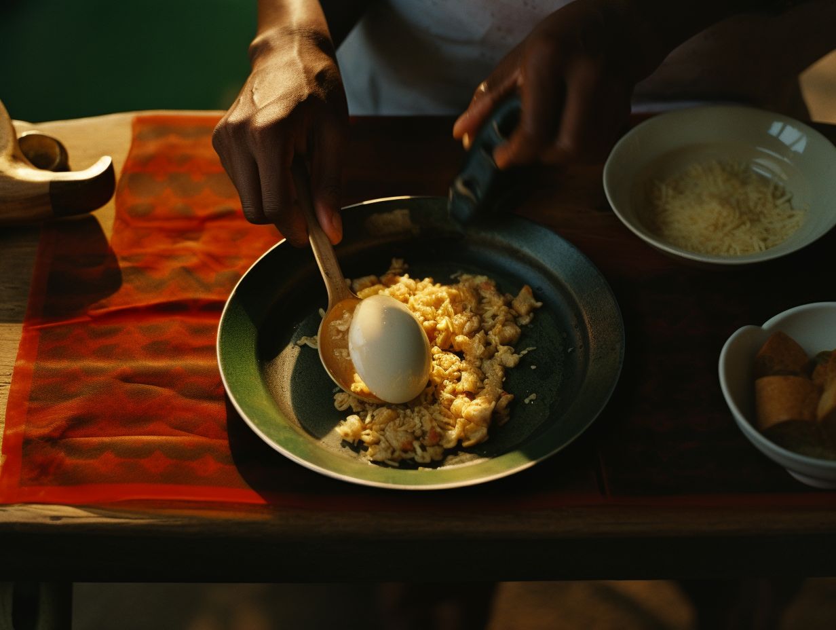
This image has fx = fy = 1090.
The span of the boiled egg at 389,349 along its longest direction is 63 millimeters.
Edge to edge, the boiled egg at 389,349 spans 44 millimeters.
